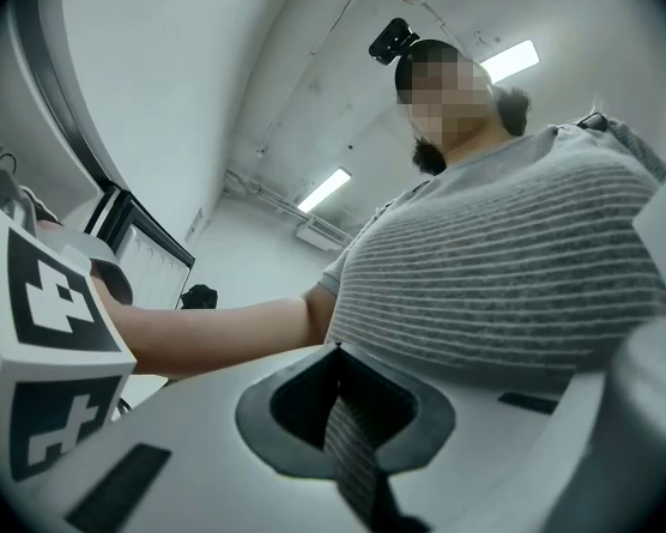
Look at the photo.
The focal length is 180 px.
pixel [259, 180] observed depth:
9.3 ft.
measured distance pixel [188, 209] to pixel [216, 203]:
3.9 ft.
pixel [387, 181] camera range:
8.4 ft.
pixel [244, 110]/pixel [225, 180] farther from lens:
Pixel [225, 180].
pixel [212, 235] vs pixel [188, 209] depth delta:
3.6 ft.
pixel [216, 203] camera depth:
9.4 ft.
